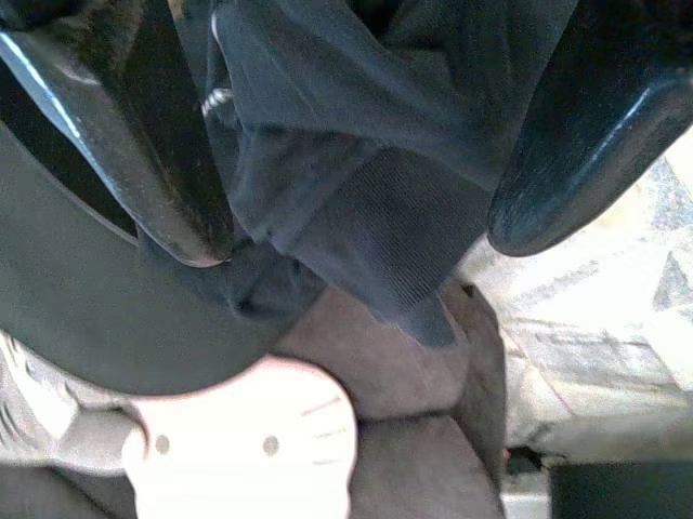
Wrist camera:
Q1. How far do you reckon the point at (605, 307) is from the point at (420, 407)?
Options: 100.4 centimeters | 26.0 centimeters | 51.1 centimeters
A1. 51.1 centimeters

Q2. Does the camera see the point at (679, 128) from a shorter distance than the point at (515, 283)?
Options: No | Yes
A2. Yes

Q3. Does the point at (420, 407) lie beyond 100 centimeters of the camera?
Options: No | Yes
A3. No

